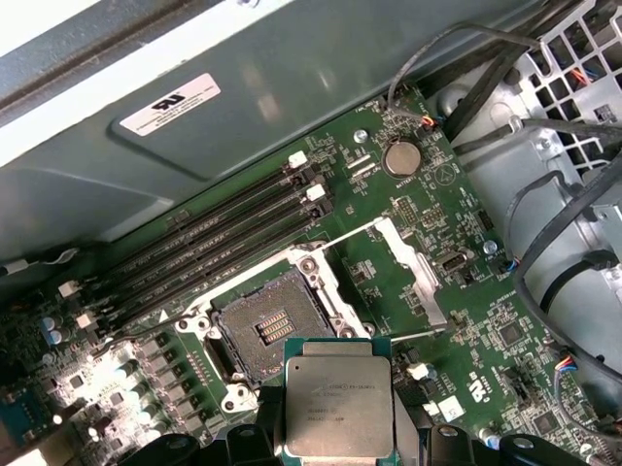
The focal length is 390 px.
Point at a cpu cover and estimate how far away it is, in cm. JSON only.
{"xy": [413, 271], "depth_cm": 22.4}
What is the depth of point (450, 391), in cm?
22.8
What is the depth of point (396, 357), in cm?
21.9
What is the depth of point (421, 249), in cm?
22.7
